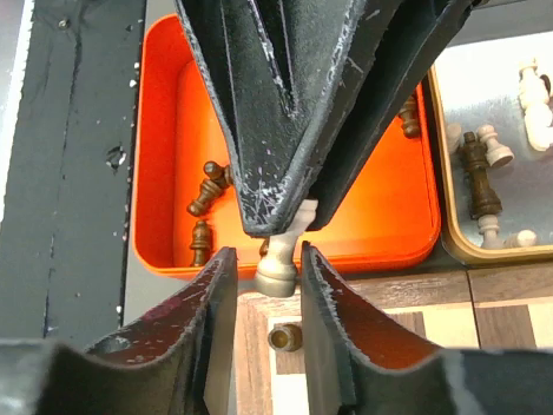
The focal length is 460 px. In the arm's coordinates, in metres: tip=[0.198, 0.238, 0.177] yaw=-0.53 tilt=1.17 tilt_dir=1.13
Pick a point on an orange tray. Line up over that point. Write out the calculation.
Orange tray: pixel (383, 228)
Where the gripper would land: (268, 259)
Gap right in the picture ~ 0.040 m
Gap up in the picture ~ 0.044 m
Picture right, in the arm's axes = (cos(yaw), sin(yaw)) = (cos(-0.53), sin(-0.53)) = (0.863, -0.506)
Picture up, in the arm's axes = (-sin(yaw), cos(yaw)) = (0.506, 0.863)
Move = gap right * picture right + gap up * picture up = 0.040 * (0.863, -0.506) + 0.044 * (0.506, 0.863) = (0.057, 0.018) m
New position = tip + move = (0.198, 0.238) + (0.057, 0.018) = (0.255, 0.256) m
Length of the move = sqrt(0.057**2 + 0.018**2) = 0.060 m
Lined up already (within 0.02 m)? 0.060 >= 0.02, so no
